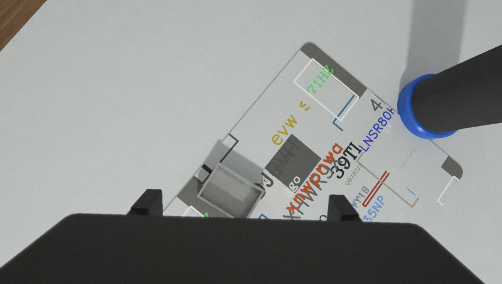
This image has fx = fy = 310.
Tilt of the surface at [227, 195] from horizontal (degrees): 0 degrees
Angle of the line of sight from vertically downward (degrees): 10 degrees
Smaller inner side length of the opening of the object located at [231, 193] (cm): 4.3 cm
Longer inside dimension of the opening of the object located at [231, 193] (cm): 6.1 cm
